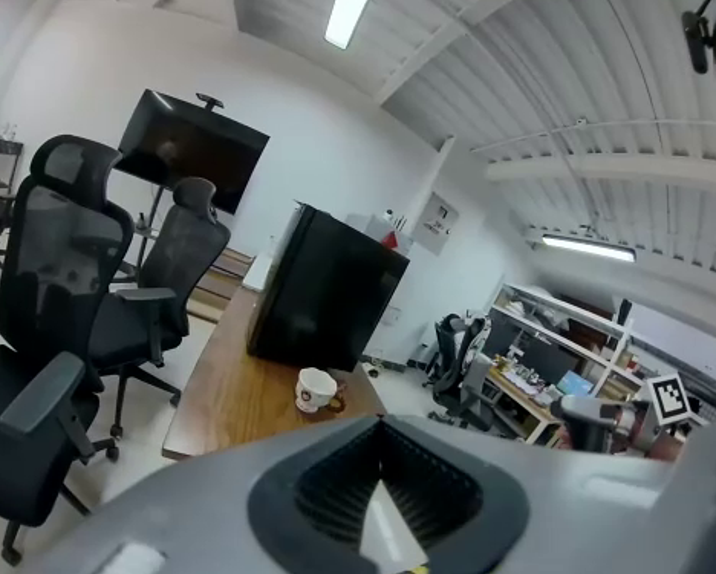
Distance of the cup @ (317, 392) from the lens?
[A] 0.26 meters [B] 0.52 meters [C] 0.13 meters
B
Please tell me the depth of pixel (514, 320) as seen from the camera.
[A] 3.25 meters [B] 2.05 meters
A
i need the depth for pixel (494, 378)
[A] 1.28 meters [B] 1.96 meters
B
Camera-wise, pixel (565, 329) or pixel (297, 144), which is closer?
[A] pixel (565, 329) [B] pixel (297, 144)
B
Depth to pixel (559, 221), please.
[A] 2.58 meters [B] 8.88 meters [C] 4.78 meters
A
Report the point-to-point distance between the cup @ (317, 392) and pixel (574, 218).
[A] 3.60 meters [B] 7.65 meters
A
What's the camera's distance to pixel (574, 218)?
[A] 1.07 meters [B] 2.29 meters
B
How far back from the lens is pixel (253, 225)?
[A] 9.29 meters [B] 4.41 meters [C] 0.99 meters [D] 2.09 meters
D
